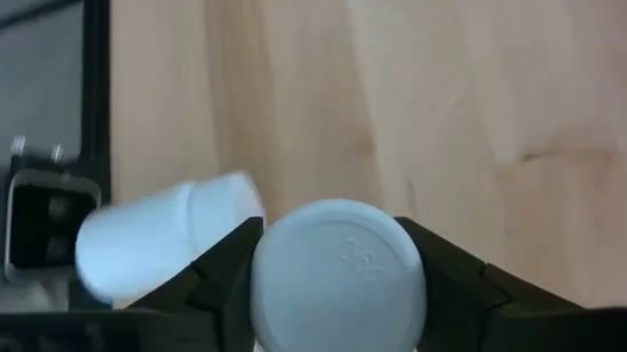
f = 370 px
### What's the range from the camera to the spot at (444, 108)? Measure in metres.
0.161

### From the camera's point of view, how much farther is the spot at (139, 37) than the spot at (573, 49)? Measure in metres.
0.057

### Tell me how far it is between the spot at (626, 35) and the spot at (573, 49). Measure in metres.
0.018

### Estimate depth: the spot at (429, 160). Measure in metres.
0.158

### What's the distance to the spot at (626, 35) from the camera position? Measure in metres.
0.149

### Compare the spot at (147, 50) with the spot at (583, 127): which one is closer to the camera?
spot at (583, 127)

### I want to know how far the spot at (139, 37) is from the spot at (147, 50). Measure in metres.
0.012

